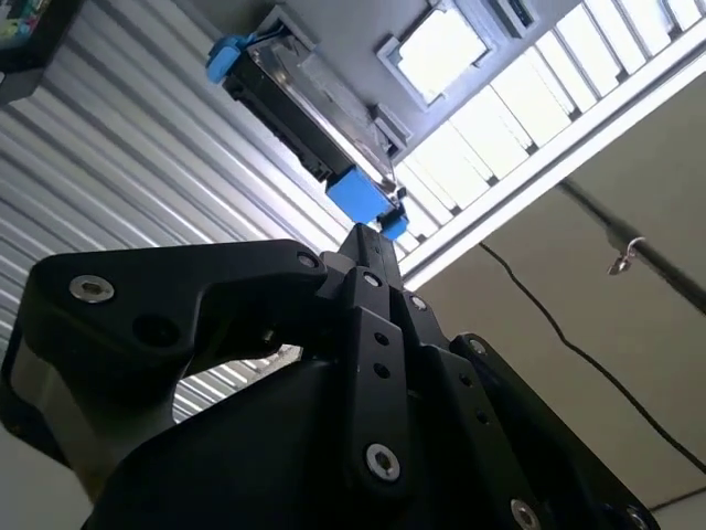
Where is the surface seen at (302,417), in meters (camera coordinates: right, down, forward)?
(-0.008, 0.026, 0.074)

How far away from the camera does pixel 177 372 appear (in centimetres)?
7.0

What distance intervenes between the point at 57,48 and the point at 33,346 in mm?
335

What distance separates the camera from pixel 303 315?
110 millimetres

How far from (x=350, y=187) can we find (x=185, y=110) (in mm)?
205

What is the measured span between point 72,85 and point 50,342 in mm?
348

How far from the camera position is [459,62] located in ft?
0.990

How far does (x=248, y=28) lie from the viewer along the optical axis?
1.008 feet

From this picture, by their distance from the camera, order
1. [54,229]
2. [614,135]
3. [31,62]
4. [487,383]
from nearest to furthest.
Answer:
[487,383] → [31,62] → [614,135] → [54,229]

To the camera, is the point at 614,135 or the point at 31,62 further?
the point at 614,135

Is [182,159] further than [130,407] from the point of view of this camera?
Yes

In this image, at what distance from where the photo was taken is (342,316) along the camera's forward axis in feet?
0.335

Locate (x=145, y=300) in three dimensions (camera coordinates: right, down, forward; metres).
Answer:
(-0.035, 0.006, 0.074)

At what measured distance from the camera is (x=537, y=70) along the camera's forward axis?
0.324m

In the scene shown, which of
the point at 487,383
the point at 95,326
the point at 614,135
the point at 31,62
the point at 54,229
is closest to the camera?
the point at 95,326

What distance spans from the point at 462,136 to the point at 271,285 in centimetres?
29.4

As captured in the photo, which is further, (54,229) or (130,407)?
(54,229)

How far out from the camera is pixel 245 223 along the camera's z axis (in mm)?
394

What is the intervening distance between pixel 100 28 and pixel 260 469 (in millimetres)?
361

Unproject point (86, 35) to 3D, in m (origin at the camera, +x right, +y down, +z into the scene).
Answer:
(-0.193, -0.166, 0.314)

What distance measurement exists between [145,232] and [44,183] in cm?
9.0

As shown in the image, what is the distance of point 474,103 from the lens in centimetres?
33.6

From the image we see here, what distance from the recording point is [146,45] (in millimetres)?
317
